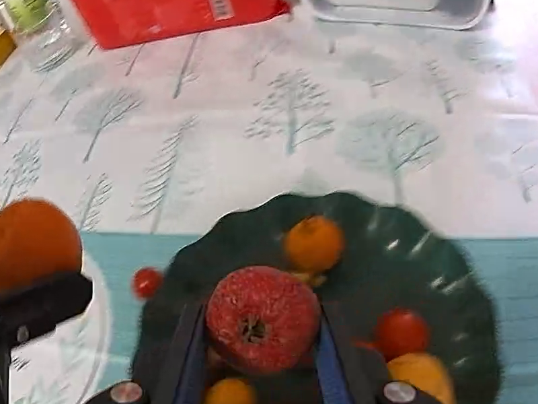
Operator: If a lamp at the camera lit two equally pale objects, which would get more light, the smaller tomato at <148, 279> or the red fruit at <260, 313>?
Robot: The red fruit.
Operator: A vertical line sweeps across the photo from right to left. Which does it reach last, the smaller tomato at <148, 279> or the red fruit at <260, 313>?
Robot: The smaller tomato.
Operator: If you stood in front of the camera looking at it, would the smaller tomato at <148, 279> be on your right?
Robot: Yes.
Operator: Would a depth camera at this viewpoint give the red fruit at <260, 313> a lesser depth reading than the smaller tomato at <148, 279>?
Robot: Yes.
